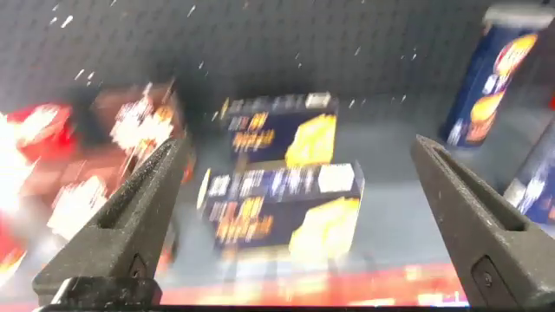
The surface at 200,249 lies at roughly 34.9 centimetres from the camera.
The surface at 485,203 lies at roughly 8.4 centimetres from the camera.
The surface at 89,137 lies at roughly 46.7 centimetres from the camera.
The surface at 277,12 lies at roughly 40.2 centimetres from the camera.
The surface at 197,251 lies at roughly 34.6 centimetres from the camera.
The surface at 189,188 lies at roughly 42.9 centimetres from the camera.
